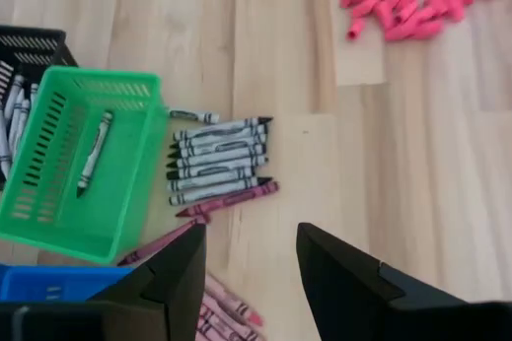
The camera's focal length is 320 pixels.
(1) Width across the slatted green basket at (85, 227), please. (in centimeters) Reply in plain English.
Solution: To grasp the slatted green basket at (85, 227), the gripper must open about 11 cm.
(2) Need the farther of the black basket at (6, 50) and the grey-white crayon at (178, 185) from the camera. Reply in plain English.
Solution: Out of the black basket at (6, 50) and the grey-white crayon at (178, 185), the one further from the camera is the black basket.
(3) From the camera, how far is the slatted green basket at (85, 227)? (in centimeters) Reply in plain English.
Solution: The slatted green basket at (85, 227) has a depth from the camera of 30 cm.
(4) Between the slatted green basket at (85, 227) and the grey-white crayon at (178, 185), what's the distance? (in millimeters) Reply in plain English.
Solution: The grey-white crayon at (178, 185) lies at a distance from the slatted green basket at (85, 227) of about 96 mm.
